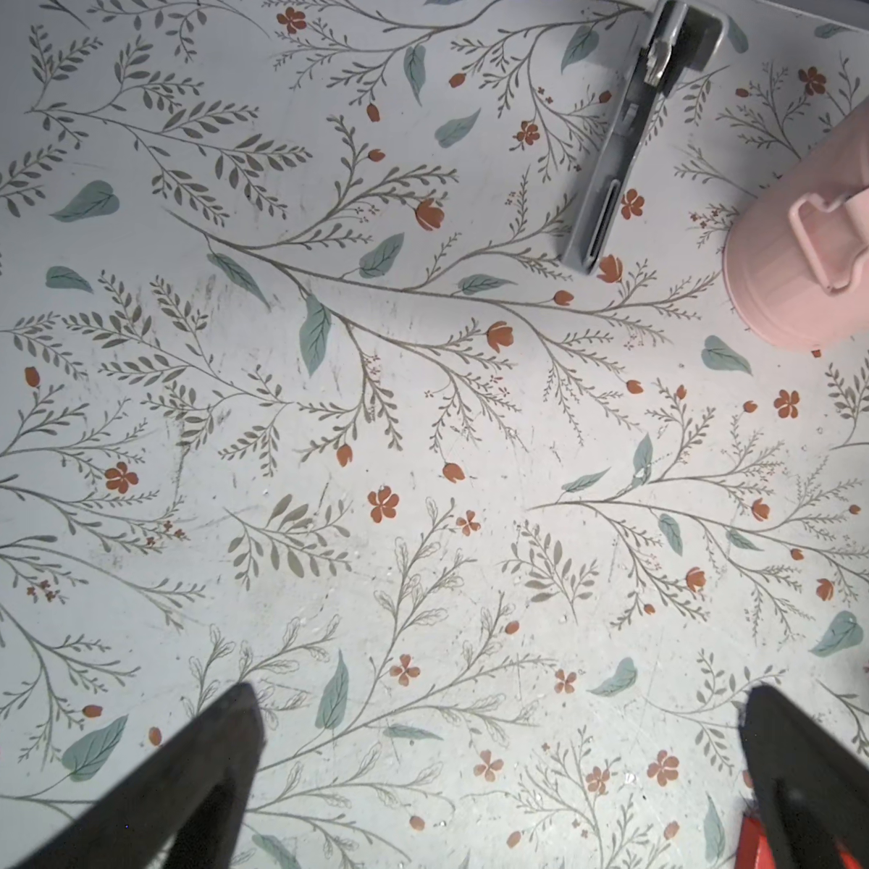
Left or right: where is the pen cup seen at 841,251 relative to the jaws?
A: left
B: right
B
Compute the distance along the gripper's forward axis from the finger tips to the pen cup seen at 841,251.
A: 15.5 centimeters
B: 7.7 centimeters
A
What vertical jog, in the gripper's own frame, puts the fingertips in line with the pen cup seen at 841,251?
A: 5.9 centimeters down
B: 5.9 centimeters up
B
